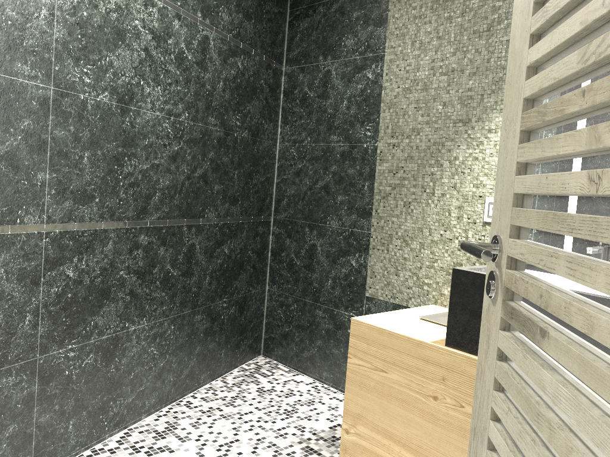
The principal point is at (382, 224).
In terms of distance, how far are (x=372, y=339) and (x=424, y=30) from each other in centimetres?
179

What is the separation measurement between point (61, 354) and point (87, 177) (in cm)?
77

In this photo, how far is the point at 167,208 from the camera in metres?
2.80

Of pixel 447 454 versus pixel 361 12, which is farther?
pixel 361 12

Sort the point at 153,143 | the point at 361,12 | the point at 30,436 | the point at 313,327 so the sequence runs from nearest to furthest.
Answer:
the point at 30,436 < the point at 153,143 < the point at 361,12 < the point at 313,327

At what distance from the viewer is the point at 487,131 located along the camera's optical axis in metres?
2.71

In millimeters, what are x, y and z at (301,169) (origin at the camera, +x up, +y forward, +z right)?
(397, 3733, -583)

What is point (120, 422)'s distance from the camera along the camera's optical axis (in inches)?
104

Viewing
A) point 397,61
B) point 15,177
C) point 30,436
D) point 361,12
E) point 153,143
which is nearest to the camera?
point 15,177

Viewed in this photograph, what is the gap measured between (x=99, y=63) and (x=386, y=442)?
2086mm

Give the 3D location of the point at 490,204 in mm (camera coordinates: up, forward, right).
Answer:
(101, 2676, 553)

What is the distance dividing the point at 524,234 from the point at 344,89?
261 cm

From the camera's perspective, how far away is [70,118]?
7.11 ft

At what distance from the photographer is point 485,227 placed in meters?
2.71

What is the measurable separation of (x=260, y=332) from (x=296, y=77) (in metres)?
1.93

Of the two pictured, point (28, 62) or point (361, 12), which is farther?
point (361, 12)

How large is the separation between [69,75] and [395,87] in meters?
1.70

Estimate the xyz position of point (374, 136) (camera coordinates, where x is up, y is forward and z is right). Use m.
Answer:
(0.55, 3.25, -0.05)

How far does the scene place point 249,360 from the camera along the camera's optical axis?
152 inches

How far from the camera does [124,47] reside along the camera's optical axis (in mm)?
2407

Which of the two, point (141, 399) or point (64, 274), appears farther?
point (141, 399)

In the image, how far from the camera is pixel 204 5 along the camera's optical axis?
9.59 ft

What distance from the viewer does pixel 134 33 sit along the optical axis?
2453 millimetres
